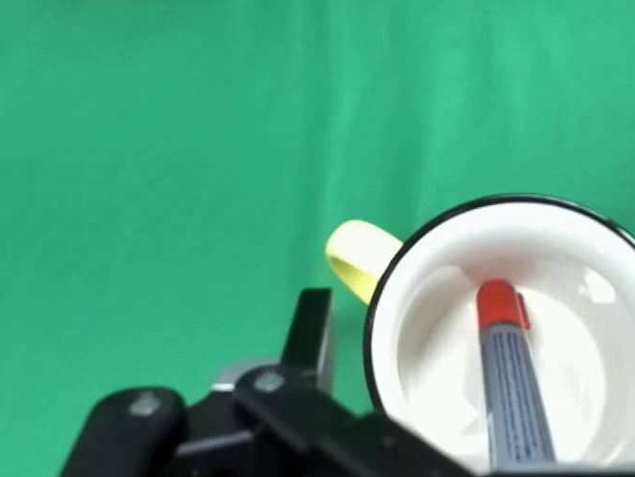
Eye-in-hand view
Calculate the distance from point (x=496, y=453) to the marker located at (x=513, y=388). Report lengths in cm.
Looks like 2.4 cm.
camera to point (x=319, y=363) distance pls
Report lengths in cm.
Point (x=319, y=363) sits about 12.7 cm away.
Work out how far the marker located at (x=513, y=388) is from the camera's viewpoint. Report lengths in cm.
The camera is 20.4 cm from the marker located at (x=513, y=388).
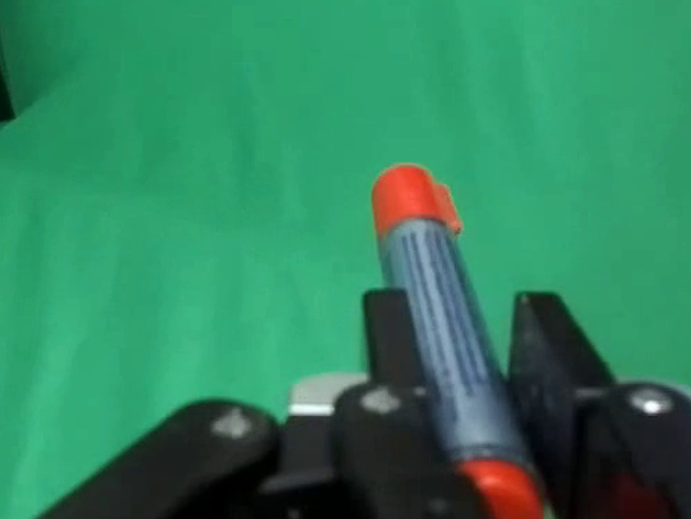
Calculate the distance from the marker located at (x=456, y=337) to point (x=307, y=299). Report lengths in cm.
Looks like 23.5 cm.
camera to the marker located at (x=456, y=337) distance pls
Report lengths in cm.
The marker located at (x=456, y=337) sits about 17.4 cm away.
Work out how far point (x=74, y=404) is from the camera's viewpoint. Report lengths in cm.
The camera is 37.7 cm from point (x=74, y=404).
